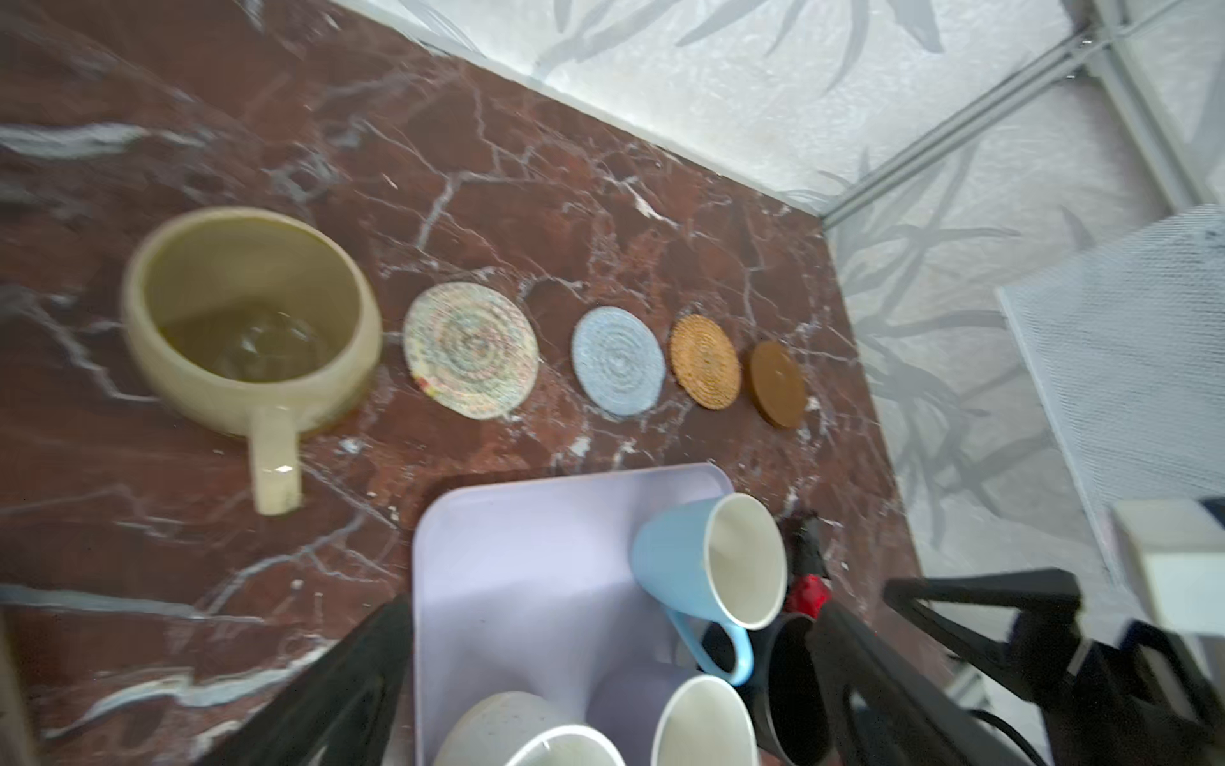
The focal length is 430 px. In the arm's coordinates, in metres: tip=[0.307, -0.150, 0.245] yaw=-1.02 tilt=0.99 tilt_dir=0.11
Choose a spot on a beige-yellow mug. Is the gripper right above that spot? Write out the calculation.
Beige-yellow mug: pixel (252, 325)
Spot straight below the gripper: (406, 592)
Error right in the picture ~ -0.112 m
Error up in the picture ~ 0.144 m
Picture right, in the arm's axes = (cos(yaw), sin(yaw)) = (cos(-1.02), sin(-1.02)) = (0.523, -0.852)
Picture up, in the arm's axes = (-sin(yaw), cos(yaw)) = (0.852, 0.523)
Move = error right * picture right + error up * picture up = -0.112 * (0.523, -0.852) + 0.144 * (0.852, 0.523) = (0.064, 0.171) m
Goal = tip + move = (0.307, -0.150) + (0.064, 0.171) = (0.371, 0.021) m
Distance to move = sqrt(0.064**2 + 0.171**2) = 0.183 m
Lined up (within 0.02 m)? 0.183 >= 0.02, so no
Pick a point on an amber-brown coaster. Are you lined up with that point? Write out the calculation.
Amber-brown coaster: pixel (704, 360)
Spot straight below the gripper: (406, 592)
Error right in the picture ~ 0.280 m
Error up in the picture ~ 0.219 m
Picture right, in the arm's axes = (cos(yaw), sin(yaw)) = (cos(-1.02), sin(-1.02)) = (0.523, -0.852)
Picture up, in the arm's axes = (-sin(yaw), cos(yaw)) = (0.852, 0.523)
Move = error right * picture right + error up * picture up = 0.280 * (0.523, -0.852) + 0.219 * (0.852, 0.523) = (0.333, -0.124) m
Goal = tip + move = (0.307, -0.150) + (0.333, -0.124) = (0.640, -0.274) m
Distance to move = sqrt(0.333**2 + (-0.124)**2) = 0.355 m
Lined up (within 0.02 m)? 0.355 >= 0.02, so no
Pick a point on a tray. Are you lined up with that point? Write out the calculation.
Tray: pixel (533, 610)
Spot straight below the gripper: (406, 592)
Error right in the picture ~ 0.088 m
Error up in the picture ~ -0.013 m
Picture right, in the arm's axes = (cos(yaw), sin(yaw)) = (cos(-1.02), sin(-1.02)) = (0.523, -0.852)
Picture up, in the arm's axes = (-sin(yaw), cos(yaw)) = (0.852, 0.523)
Move = error right * picture right + error up * picture up = 0.088 * (0.523, -0.852) + (-0.013) * (0.852, 0.523) = (0.035, -0.082) m
Goal = tip + move = (0.307, -0.150) + (0.035, -0.082) = (0.342, -0.232) m
Distance to move = sqrt(0.035**2 + (-0.082)**2) = 0.089 m
Lined up (within 0.02 m)? 0.089 >= 0.02, so no
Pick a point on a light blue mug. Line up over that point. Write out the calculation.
Light blue mug: pixel (734, 572)
Spot straight below the gripper: (406, 592)
Error right in the picture ~ 0.233 m
Error up in the picture ~ 0.008 m
Picture right, in the arm's axes = (cos(yaw), sin(yaw)) = (cos(-1.02), sin(-1.02)) = (0.523, -0.852)
Picture up, in the arm's axes = (-sin(yaw), cos(yaw)) = (0.852, 0.523)
Move = error right * picture right + error up * picture up = 0.233 * (0.523, -0.852) + 0.008 * (0.852, 0.523) = (0.129, -0.194) m
Goal = tip + move = (0.307, -0.150) + (0.129, -0.194) = (0.436, -0.344) m
Distance to move = sqrt(0.129**2 + (-0.194)**2) = 0.233 m
Lined up before the move (within 0.02 m)? 0.233 >= 0.02, so no
